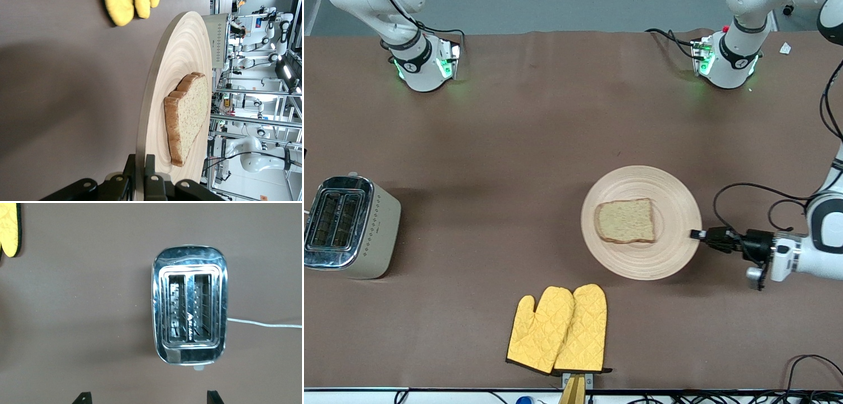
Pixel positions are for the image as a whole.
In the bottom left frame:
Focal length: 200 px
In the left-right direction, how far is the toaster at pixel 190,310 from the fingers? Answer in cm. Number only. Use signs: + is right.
7.0
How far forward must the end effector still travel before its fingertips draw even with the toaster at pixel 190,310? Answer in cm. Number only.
24.6
